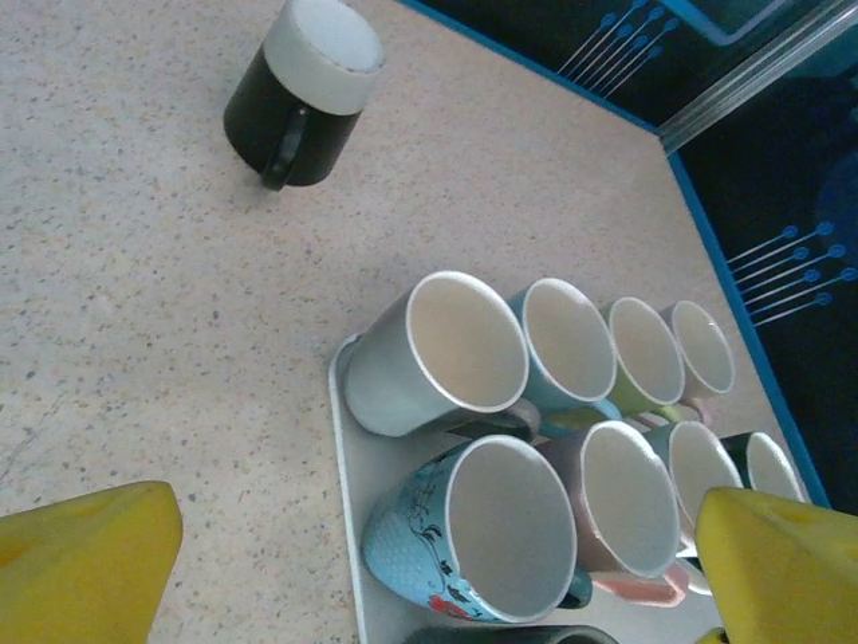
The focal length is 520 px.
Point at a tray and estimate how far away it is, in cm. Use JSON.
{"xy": [373, 462], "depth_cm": 32.7}
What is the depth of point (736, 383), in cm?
66.1
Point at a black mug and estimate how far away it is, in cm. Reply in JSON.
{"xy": [302, 94], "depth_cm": 32.3}
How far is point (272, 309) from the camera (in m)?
0.336
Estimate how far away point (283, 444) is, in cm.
30.4
